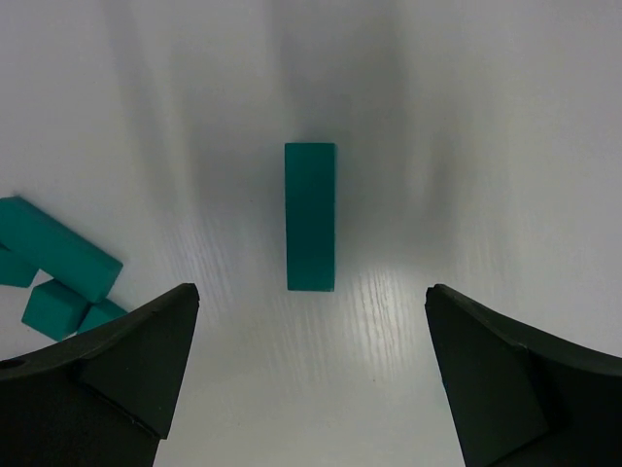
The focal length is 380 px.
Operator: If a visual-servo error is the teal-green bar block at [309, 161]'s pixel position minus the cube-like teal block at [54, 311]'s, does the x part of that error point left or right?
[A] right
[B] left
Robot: [A]
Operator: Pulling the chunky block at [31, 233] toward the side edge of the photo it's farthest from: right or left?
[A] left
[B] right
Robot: [B]
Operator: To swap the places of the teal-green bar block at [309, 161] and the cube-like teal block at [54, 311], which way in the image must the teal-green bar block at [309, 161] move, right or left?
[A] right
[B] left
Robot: [B]
